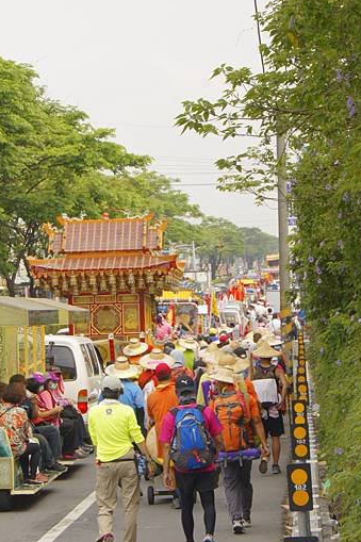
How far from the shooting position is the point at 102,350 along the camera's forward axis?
101 ft

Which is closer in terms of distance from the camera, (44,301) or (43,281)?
(44,301)

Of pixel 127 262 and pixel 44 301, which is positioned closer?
pixel 44 301

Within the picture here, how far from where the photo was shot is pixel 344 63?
10.6 meters

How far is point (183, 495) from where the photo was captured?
11478 millimetres

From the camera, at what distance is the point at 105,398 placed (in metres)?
12.1

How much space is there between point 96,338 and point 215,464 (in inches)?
866

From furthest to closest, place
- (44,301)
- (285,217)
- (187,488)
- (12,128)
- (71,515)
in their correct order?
(12,128) > (285,217) > (44,301) > (71,515) > (187,488)

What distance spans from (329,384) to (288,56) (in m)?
6.59

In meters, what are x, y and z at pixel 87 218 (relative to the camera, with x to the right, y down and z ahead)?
(-3.22, -1.82, 43.52)

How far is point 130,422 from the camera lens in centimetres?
1190

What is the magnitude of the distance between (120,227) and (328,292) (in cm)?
1366

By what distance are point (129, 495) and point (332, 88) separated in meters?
4.21

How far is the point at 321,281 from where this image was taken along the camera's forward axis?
20306 mm

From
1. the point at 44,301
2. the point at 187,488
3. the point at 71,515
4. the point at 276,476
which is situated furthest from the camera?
the point at 44,301

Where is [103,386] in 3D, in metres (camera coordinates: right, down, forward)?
(-0.75, 1.12, 12.15)

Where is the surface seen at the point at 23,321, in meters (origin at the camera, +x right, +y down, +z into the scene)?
(-1.90, 0.61, 15.14)

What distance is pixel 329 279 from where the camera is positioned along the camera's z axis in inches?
809

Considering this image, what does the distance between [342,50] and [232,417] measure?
422cm

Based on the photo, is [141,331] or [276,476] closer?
[276,476]

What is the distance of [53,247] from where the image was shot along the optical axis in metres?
34.1

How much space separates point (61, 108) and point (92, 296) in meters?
17.6

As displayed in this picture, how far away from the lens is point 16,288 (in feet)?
220
